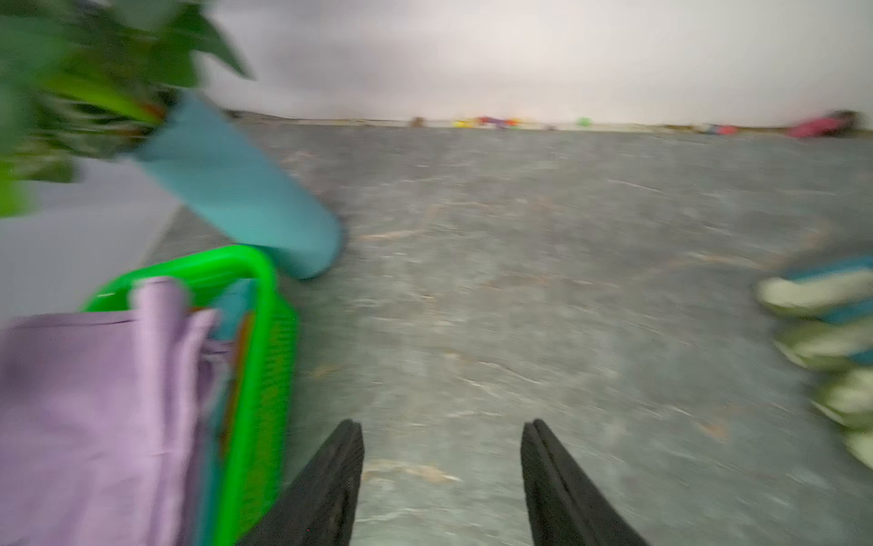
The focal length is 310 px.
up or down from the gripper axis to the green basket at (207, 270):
down
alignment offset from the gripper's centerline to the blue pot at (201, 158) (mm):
left: 201 and up: 51
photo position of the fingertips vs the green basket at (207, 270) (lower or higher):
lower
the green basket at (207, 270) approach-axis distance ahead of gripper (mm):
242
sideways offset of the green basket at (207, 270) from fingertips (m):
left: 0.258
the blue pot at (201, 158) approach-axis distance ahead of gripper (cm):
20.8
